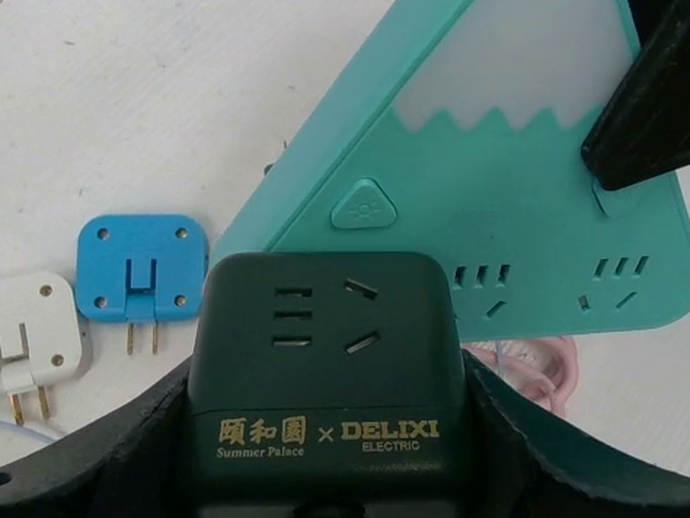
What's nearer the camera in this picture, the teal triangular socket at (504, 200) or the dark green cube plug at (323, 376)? the dark green cube plug
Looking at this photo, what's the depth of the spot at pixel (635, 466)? roughly 2.9 inches
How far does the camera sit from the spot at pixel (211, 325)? roughly 4.6 inches
